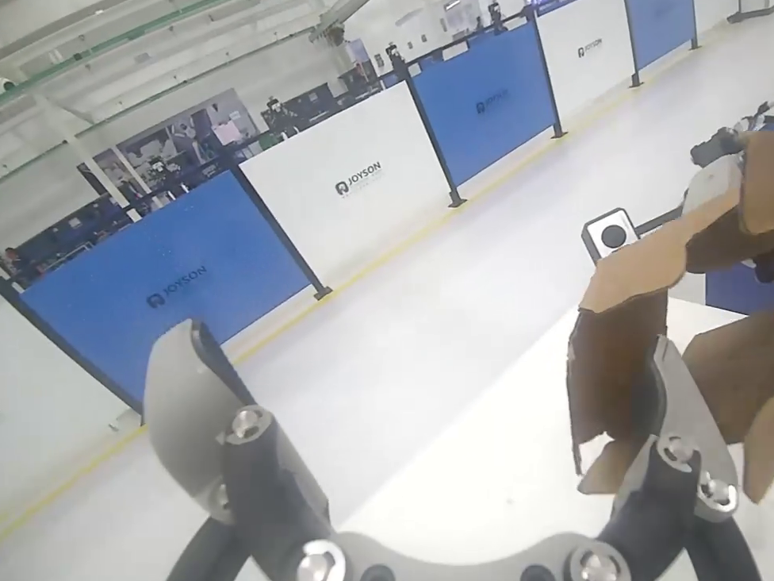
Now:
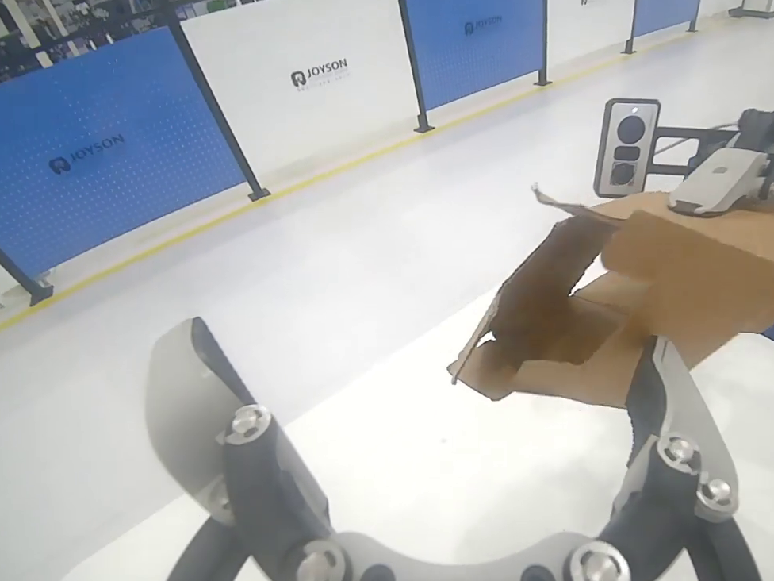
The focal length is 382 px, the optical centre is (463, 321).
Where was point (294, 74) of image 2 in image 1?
[338, 184]
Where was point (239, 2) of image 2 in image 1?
[286, 136]
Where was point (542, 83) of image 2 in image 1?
[558, 135]
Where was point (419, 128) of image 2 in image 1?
[453, 203]
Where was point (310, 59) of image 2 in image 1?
[349, 169]
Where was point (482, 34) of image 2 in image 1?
[494, 108]
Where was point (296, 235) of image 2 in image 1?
[358, 322]
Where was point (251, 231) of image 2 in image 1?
[320, 325]
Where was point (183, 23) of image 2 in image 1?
[242, 163]
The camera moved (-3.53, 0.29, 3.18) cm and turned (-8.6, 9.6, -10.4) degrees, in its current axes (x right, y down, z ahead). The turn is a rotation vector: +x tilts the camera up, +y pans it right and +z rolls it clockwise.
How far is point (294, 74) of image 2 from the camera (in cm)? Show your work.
In image 1: (338, 184)
Lens distortion: too large to triangulate
Estimated depth ≈ 253.1 cm
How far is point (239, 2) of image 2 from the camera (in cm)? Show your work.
In image 1: (286, 136)
Lens distortion: too large to triangulate
Estimated depth ≈ 219.3 cm
